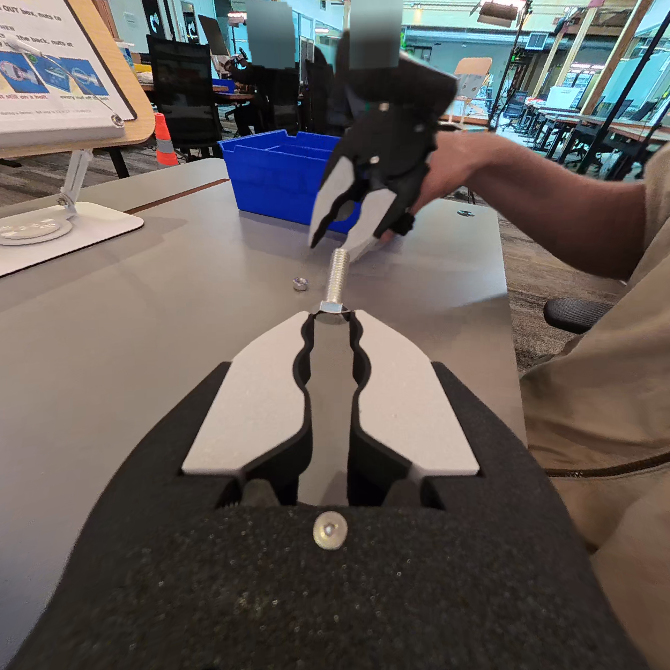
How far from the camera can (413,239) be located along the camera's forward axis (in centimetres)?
46.9

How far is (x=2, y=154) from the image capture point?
0.270 meters

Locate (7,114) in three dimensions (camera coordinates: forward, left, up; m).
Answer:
(0.273, 0.318, 0.214)

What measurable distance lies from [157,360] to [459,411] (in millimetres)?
246

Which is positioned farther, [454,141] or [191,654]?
[454,141]

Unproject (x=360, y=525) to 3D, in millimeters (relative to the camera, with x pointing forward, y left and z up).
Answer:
(50, -5, -34)

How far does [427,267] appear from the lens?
15.67 inches

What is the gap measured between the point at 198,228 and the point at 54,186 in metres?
3.408

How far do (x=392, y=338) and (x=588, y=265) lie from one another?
37.1 cm

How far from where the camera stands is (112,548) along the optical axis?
50 millimetres

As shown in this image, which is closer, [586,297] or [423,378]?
[423,378]

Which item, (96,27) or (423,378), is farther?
(96,27)

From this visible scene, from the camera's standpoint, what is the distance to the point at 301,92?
3.500 meters

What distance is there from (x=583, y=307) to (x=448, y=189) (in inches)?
12.18

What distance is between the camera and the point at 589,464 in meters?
0.255

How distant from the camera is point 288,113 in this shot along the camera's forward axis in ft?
10.800

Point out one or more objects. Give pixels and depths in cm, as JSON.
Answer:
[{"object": "big grey table", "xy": [127, 326], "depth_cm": 26.7}, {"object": "blue box", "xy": [275, 174], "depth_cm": 43.2}, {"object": "small shiny nut", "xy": [299, 283], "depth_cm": 33.8}, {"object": "white stand", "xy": [72, 224], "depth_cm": 40.9}]

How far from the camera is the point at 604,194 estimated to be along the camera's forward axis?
0.969 ft
